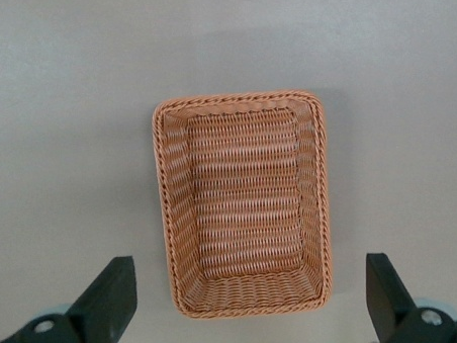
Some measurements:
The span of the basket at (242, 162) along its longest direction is 341 millimetres.
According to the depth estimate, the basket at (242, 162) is 621 millimetres from the camera.
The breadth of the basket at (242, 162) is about 241 millimetres.
